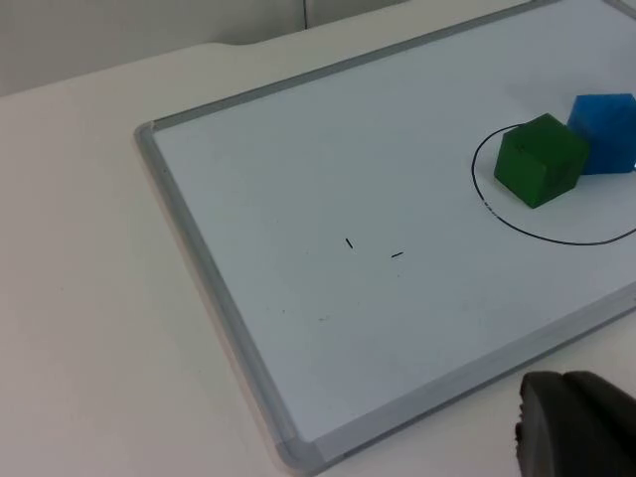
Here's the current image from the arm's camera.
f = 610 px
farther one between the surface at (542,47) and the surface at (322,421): The surface at (542,47).
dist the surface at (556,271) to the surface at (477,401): 134 mm.
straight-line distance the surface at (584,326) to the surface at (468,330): 84 mm.
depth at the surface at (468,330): 446 mm.
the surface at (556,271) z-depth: 477 mm.
